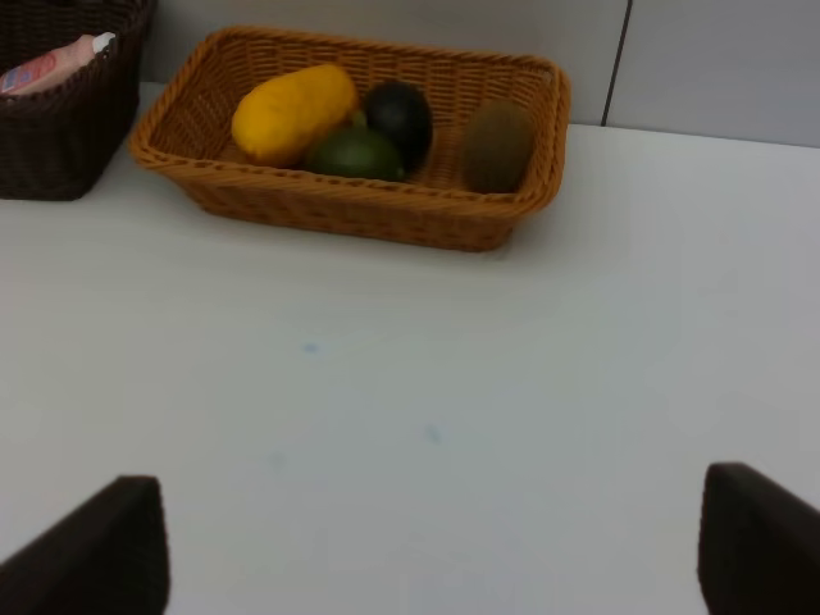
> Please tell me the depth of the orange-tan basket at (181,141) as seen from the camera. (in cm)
57.9 cm, roughly.
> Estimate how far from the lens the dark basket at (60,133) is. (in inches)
About 21.3 in.
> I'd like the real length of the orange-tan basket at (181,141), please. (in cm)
29.7 cm end to end.
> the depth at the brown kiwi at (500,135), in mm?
That's 560 mm.
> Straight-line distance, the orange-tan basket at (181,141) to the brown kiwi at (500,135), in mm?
Straight line: 237 mm.
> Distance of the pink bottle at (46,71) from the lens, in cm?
It's 60.8 cm away.
